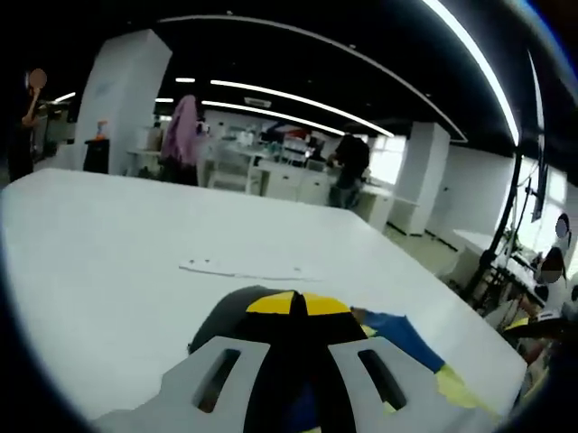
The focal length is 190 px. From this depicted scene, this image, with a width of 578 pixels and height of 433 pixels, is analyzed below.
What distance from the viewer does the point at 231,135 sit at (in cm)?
551.5

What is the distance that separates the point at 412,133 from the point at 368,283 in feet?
15.152

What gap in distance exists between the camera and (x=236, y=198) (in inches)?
31.68

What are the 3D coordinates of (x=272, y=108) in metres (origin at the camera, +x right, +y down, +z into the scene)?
(-0.790, -3.305, 5.456)

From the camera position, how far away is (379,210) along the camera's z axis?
2839 millimetres

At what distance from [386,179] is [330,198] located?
334.9cm

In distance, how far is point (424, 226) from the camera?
3705 millimetres

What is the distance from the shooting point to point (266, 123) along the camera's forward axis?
18.270 feet

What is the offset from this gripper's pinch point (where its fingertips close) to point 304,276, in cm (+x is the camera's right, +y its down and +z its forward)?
(2.0, 9.1, 28.3)

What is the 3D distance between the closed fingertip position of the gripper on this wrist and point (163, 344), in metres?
0.215

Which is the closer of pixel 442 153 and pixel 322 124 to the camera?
pixel 442 153

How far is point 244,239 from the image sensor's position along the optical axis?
0.496m

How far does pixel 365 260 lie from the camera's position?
1.781 feet

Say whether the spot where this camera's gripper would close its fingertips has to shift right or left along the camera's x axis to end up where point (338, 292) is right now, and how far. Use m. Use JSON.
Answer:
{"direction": "right", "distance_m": 0.089}

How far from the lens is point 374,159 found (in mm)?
5584

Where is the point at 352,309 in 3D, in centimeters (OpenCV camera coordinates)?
(10.5, 18.5, 32.0)

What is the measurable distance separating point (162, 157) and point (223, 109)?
4950 mm

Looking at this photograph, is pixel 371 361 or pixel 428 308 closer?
pixel 371 361

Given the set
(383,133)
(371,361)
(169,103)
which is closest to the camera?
(371,361)

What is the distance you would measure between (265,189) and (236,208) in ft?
5.346

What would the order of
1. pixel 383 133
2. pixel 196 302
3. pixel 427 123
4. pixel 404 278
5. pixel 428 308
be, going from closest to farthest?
pixel 196 302 < pixel 428 308 < pixel 404 278 < pixel 427 123 < pixel 383 133

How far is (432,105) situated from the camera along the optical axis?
98.42 inches

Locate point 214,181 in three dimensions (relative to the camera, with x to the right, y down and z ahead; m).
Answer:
(-0.949, -0.352, 2.048)

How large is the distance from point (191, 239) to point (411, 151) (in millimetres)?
4642

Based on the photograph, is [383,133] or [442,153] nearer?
[442,153]

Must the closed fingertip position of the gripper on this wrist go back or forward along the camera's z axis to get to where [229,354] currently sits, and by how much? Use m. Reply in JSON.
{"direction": "back", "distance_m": 0.072}

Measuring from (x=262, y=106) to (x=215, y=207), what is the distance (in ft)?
19.224
